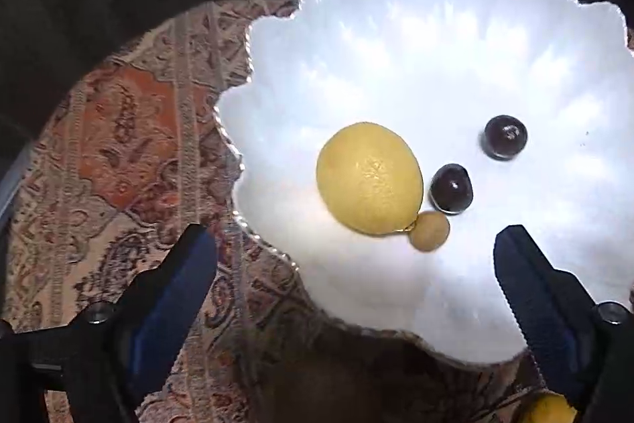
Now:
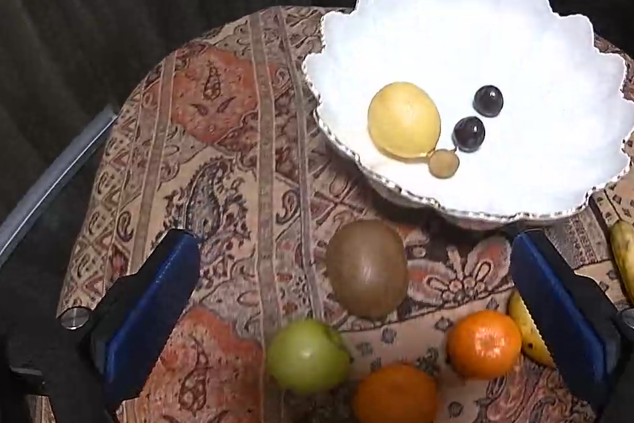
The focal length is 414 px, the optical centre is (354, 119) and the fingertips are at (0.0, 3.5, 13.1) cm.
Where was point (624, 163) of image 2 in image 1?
out of view
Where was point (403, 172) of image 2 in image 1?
[370, 254]
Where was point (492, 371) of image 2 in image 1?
out of view
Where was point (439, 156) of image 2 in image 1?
[425, 221]
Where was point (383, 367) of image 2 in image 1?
out of view
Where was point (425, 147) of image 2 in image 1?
[402, 216]
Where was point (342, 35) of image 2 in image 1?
[279, 52]
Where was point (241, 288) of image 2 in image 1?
[172, 412]
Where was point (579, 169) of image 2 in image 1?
[615, 233]
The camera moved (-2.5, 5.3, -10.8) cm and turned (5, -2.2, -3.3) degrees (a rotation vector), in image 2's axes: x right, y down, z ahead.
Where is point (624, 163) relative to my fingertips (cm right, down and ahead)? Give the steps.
Match in image 1: out of view, so can't triangulate
Estimated depth ≈ 25.1 cm
Right of the camera ≈ 19.4 cm
Down from the camera ≈ 3.2 cm
From the fingertips = (right, down, depth) − fingertips = (19.4, 3.2, 25.1) − (0.0, 3.5, 13.1) = (19.4, -0.3, 12.0) cm
Between the fingers? no
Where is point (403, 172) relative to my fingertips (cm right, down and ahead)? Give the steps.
Match in image 1: (370, 254)
Lens distortion: small
Corrected for the turn = (370, 254) rotated by (-5, 2.2, 3.3) degrees = (378, 297)
Shift in y = 297 − 172 = 125 px
Pixels from centre = 297 − 119 = 178 px
Depth = (focal length × move down − pixels from centre × move ahead) / shift = (414 × 5.3 − 178 × (-10.8)) / 125 = (2194.2 − (-1922.4)) / 125 = 4116.6 / 125 = 32.9 cm
Right of the camera = (x − centre x) × depth / focal length = (403 − 354) × 32.9 / 414 = 3.9 cm
Down from the camera = (y − centre y) × depth / focal length = (172 − 119) × 32.9 / 414 = 4.2 cm
From the fingertips = (right, down, depth) − fingertips = (3.9, 4.2, 32.9) − (0.0, 3.5, 13.1) = (3.9, 0.7, 19.8) cm
Between the fingers? no
